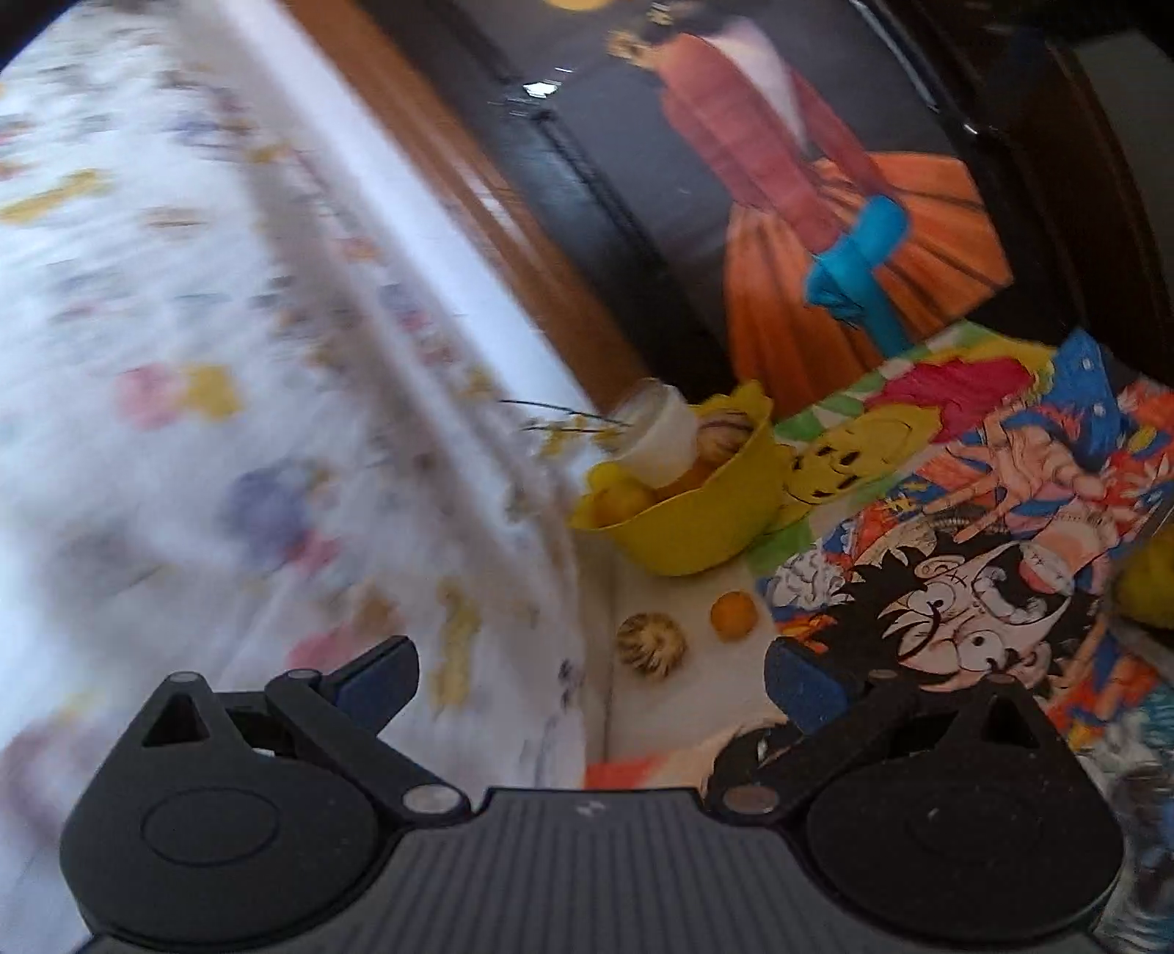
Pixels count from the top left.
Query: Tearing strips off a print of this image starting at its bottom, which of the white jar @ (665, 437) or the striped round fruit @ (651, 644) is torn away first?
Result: The striped round fruit.
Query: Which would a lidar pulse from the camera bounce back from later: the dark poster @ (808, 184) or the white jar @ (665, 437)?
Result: The dark poster.
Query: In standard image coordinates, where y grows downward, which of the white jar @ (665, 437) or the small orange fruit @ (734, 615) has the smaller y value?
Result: The white jar.
